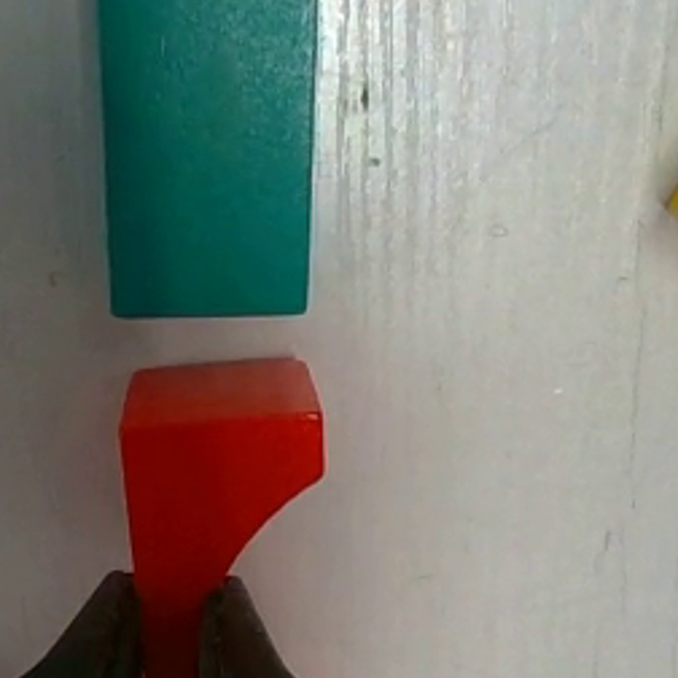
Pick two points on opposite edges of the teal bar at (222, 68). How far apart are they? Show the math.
Actual size ≈ 2.4 cm
Edge pixels: (103, 68), (313, 68)
Size in pixels = 313 - 103 = 210 px
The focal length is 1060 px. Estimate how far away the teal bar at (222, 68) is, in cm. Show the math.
Distance = focal length * actual size / size in pixels = 1060 * 2.4 / 210 = 12.1 cm
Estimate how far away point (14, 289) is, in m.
0.142
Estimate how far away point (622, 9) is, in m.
0.133
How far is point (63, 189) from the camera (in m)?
0.136
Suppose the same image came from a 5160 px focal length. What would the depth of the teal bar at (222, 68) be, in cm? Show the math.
Distance = focal length * actual size / size in pixels = 5160 * 2.4 / 210 = 59.0 cm
